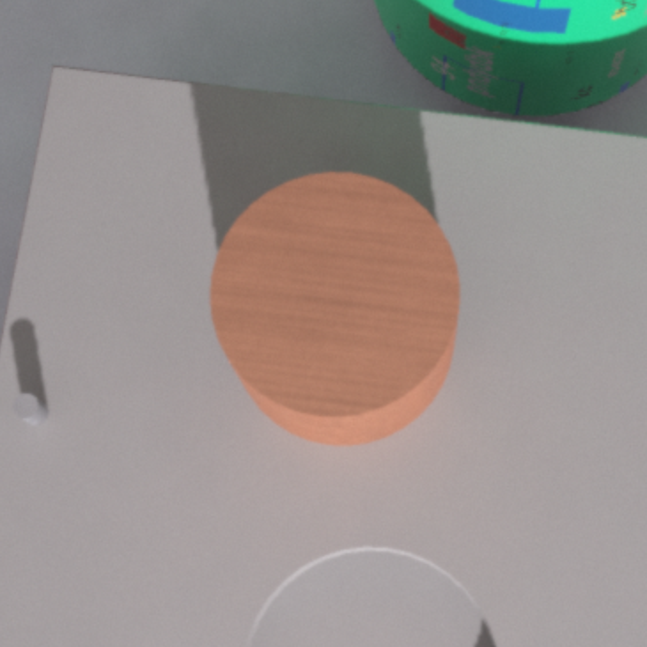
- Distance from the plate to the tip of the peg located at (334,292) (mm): 36
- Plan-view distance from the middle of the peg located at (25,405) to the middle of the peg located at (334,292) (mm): 56
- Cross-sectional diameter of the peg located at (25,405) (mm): 4
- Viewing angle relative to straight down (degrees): 12
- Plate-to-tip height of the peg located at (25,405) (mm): 9
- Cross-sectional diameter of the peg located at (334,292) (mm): 40
